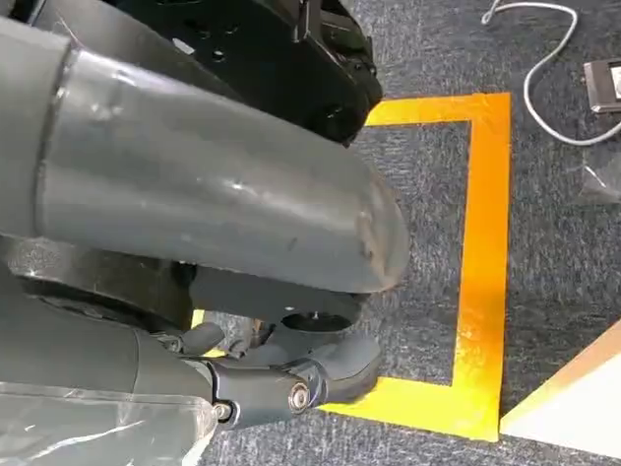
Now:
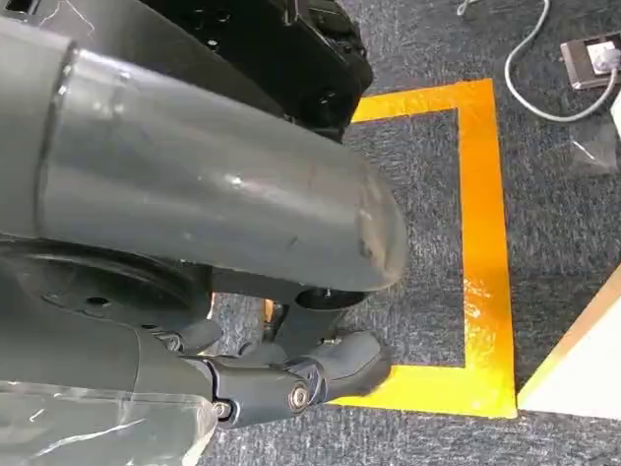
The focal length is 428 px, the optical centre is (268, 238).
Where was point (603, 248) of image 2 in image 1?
[604, 280]
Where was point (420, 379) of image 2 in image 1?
[406, 393]
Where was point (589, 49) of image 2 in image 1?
[614, 71]
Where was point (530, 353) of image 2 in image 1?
[519, 378]
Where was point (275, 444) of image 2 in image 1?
[257, 443]
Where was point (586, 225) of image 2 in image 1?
[588, 254]
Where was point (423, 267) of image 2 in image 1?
[420, 281]
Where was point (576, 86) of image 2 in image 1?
[595, 109]
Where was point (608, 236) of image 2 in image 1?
[610, 268]
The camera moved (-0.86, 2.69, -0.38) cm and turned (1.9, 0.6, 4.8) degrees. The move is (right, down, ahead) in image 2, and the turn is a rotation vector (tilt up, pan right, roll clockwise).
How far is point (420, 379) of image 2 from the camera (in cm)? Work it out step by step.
Match in image 1: (406, 393)
Lens distortion: small
Corrected for the turn = (406, 393) rotated by (-1.9, -0.6, -4.8) degrees = (416, 397)
Parallax in y = 397 - 379 = 18 px
Pixels from centre = 397 - 238 = 159 px
Depth = (focal length × move down - pixels from centre × move ahead) / parallax = (428 × 2.69 - 159 × (-0.38)) / 18 = (1151.32 - (-60.42)) / 18 = 1211.74 / 18 = 67.3 cm
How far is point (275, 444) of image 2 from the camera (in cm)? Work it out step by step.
Match in image 1: (257, 443)
Lens distortion: small
Corrected for the turn = (257, 443) rotated by (-1.9, -0.6, -4.8) degrees = (270, 461)
Parallax in y = 461 - 444 = 17 px
Pixels from centre = 461 - 238 = 223 px
Depth = (focal length × move down - pixels from centre × move ahead) / parallax = (428 × 2.69 - 223 × (-0.38)) / 17 = (1151.32 - (-84.74)) / 17 = 1236.06 / 17 = 72.7 cm
